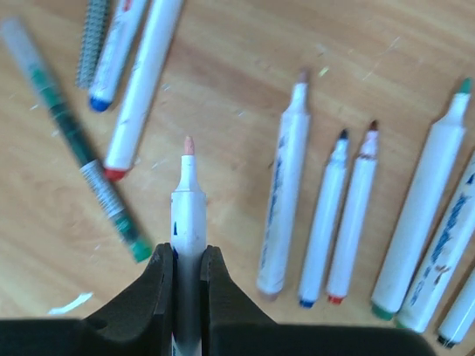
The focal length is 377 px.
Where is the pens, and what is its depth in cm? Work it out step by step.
Pixel: (355, 217)
Endpoints: (333, 303), (375, 120)
Span in pixels = sqrt((375 - 333)^2 + (303 - 120)^2) = 188 px
Physical span: about 8.9 cm
Distance = focal length * physical span / span in pixels = 377 * 8.9 / 188 = 17.8 cm
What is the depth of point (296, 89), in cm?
16.9
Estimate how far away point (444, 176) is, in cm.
15.9
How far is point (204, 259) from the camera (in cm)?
12.6
